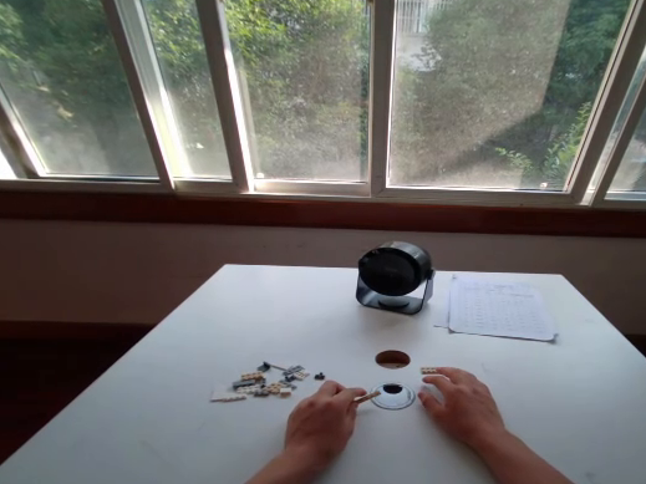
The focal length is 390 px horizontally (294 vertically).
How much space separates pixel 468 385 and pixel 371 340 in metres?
0.256

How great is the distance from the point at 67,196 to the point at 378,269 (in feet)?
4.702

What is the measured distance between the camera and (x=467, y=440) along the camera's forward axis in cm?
40.4

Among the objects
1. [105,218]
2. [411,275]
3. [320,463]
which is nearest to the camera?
[320,463]

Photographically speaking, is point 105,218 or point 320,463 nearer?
point 320,463

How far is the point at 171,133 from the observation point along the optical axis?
1.524 m

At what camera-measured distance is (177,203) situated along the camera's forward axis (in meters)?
1.617

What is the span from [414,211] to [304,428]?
1.255 m

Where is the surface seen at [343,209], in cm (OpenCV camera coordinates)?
(8.9, -15.5, 153.4)

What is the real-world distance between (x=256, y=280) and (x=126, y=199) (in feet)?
2.976

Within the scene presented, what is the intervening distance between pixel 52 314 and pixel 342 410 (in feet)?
7.253

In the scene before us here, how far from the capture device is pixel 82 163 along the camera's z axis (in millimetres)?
1681

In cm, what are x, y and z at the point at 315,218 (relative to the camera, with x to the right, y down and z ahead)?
(-1.5, -11.2, 158.1)

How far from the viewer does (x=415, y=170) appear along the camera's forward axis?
1364mm

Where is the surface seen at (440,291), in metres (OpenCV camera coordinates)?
(0.279, 0.154, 0.873)

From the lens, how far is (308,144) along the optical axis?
689.4cm

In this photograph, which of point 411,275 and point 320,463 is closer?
point 320,463

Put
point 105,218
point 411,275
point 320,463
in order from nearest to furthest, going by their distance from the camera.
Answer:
1. point 320,463
2. point 411,275
3. point 105,218

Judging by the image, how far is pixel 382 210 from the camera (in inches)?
60.62

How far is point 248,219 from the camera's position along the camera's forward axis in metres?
1.562

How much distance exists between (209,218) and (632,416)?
4.961 feet

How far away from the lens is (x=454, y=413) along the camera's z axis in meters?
0.432
